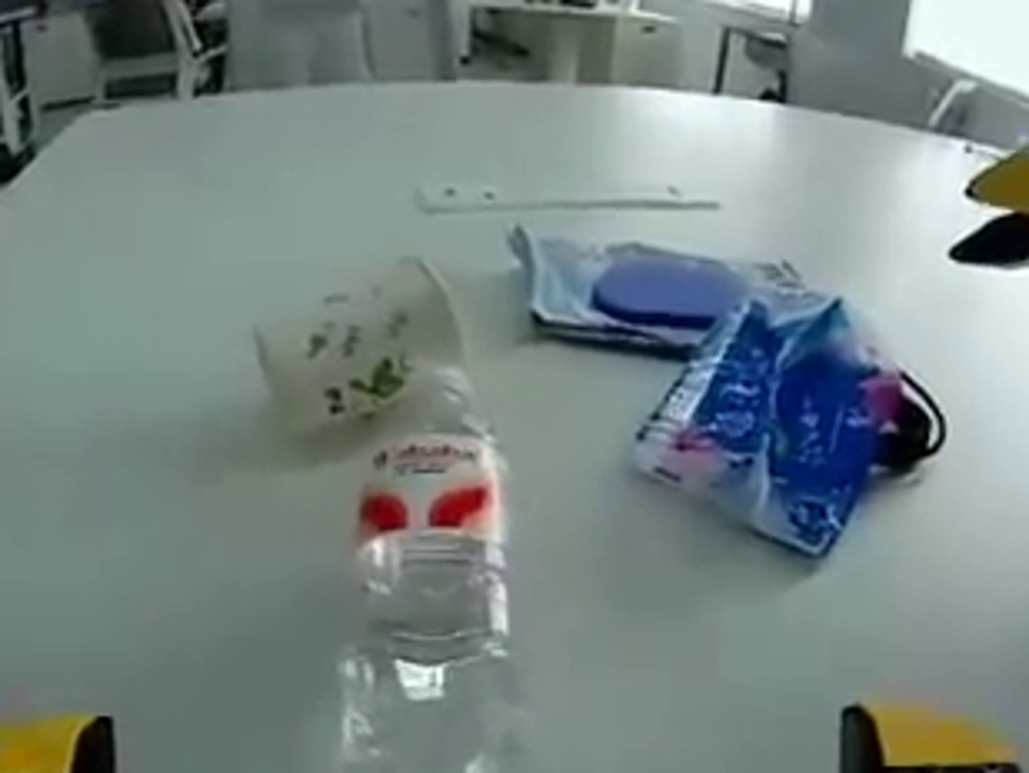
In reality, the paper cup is 55 millimeters wide.
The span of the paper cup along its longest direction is 89 millimeters.
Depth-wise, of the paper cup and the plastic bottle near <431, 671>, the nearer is the plastic bottle.
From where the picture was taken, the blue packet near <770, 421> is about 283 millimeters away.
